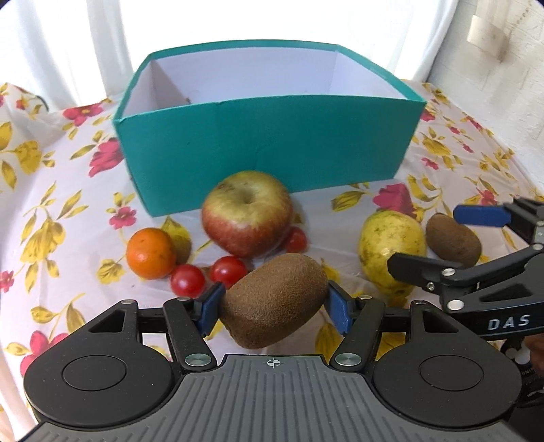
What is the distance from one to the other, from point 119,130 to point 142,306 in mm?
135

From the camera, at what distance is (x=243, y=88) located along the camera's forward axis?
0.345m

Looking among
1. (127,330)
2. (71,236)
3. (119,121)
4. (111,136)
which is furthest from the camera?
(111,136)

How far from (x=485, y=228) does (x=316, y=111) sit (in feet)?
0.894

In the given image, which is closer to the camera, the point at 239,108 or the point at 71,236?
the point at 239,108

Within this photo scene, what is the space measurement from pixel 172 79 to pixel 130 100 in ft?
0.485

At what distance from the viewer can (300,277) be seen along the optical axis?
0.408 ft

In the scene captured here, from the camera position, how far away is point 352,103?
183mm

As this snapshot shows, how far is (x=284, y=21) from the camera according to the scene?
1.251 ft

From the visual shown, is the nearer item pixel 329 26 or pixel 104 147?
pixel 104 147

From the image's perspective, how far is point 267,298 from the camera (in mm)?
116

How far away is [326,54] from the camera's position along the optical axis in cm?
32.3

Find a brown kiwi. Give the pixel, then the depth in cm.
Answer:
(273, 299), 11.6 cm

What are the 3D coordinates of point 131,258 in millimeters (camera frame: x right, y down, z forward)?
(-107, 25, 170)

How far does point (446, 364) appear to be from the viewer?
0.050 meters

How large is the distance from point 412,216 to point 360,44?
1.485ft

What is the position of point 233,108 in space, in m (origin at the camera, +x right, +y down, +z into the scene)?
(-0.027, -0.080, 0.161)

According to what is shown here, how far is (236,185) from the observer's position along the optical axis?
0.596ft
